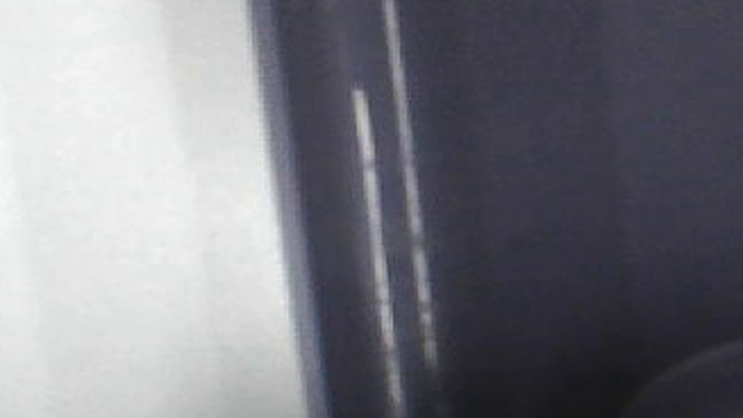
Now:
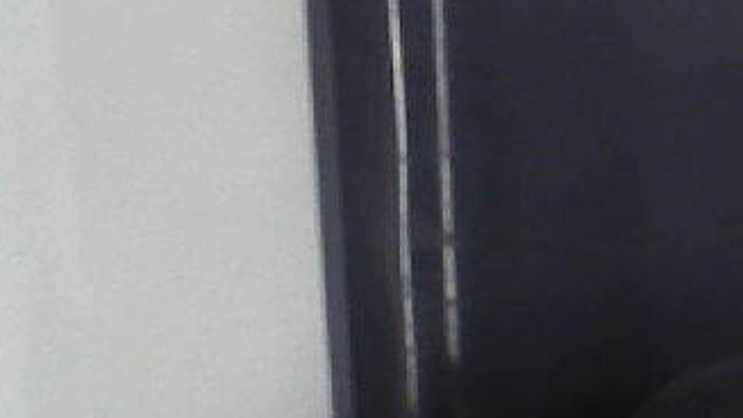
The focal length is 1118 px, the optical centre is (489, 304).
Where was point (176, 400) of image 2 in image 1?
out of view
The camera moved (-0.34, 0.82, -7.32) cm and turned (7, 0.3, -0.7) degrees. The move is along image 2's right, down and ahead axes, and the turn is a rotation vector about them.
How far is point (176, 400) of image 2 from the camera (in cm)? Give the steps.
In image 1: out of view, so can't triangulate
Depth ~ 19.2 cm
